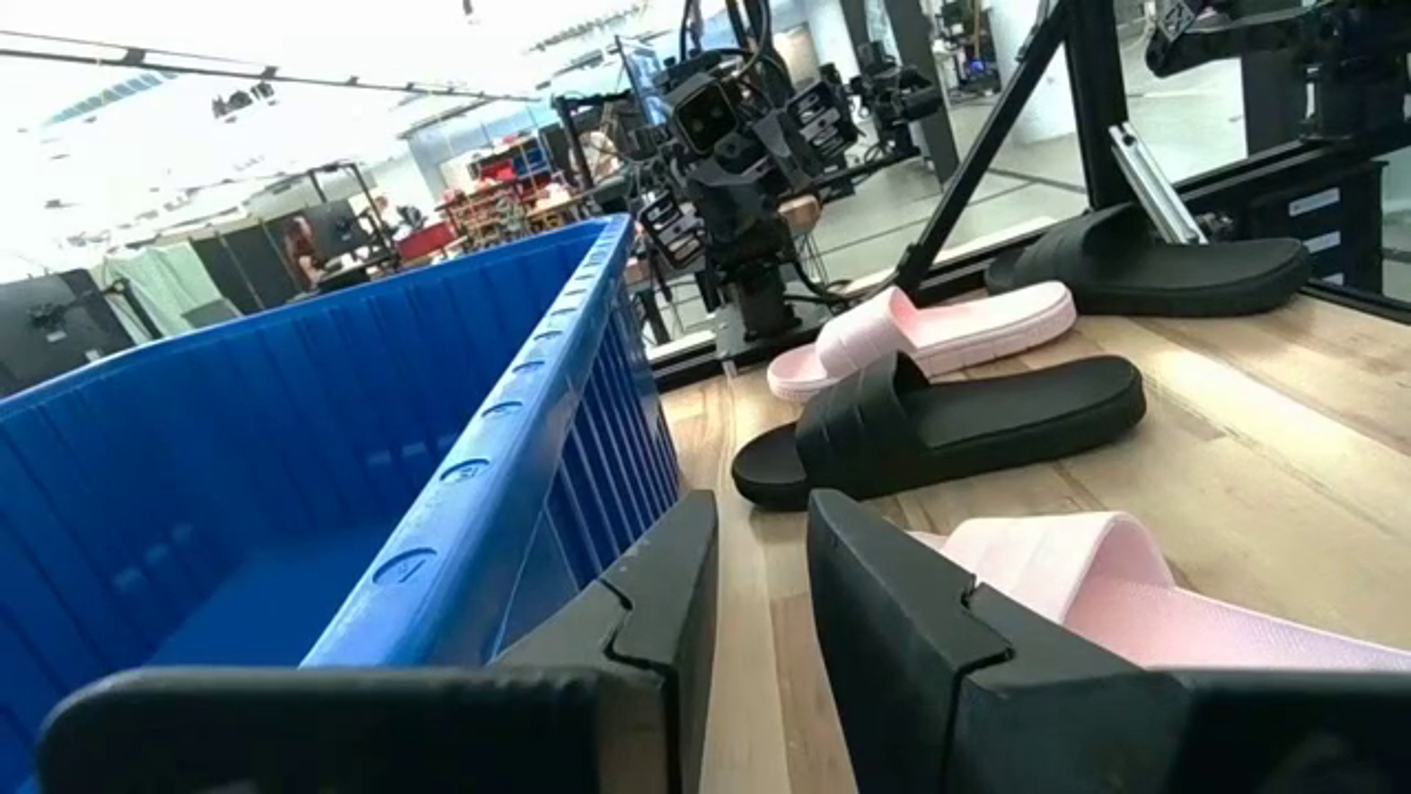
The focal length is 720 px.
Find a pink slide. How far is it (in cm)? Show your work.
Position in the image: (962, 334)
Edge pixels: (779, 356), (1073, 305)
Span in pixels = √((1073 − 779)² + (356 − 305)²) = 298 px
Real span ≈ 24.3 cm
Distance from the camera = focal length × real span ÷ span in pixels = 720 × 24.3 ÷ 298 = 58.7 cm
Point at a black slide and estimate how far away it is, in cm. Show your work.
Position in the image: (894, 433)
Edge pixels: (736, 458), (1139, 372)
Span in pixels = √((1139 − 736)² + (458 − 372)²) = 412 px
Real span ≈ 25.4 cm
Distance from the camera = focal length × real span ÷ span in pixels = 720 × 25.4 ÷ 412 = 44.4 cm
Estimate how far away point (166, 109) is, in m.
5.045
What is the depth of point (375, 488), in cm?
61.2
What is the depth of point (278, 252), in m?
5.363
